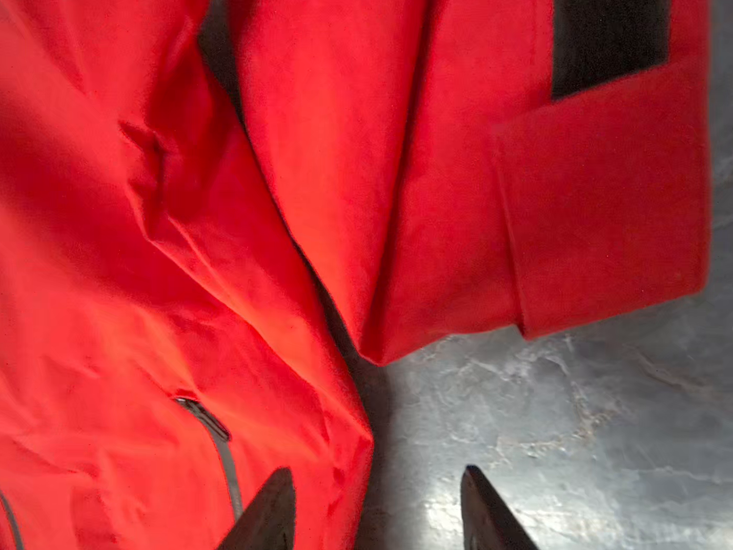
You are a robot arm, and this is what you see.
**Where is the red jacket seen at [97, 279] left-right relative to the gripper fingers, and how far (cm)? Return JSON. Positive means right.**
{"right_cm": -13.2}

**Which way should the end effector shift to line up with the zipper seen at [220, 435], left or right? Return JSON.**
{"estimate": "left"}

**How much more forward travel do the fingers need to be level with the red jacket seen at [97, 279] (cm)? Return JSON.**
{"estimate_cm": 8.6}

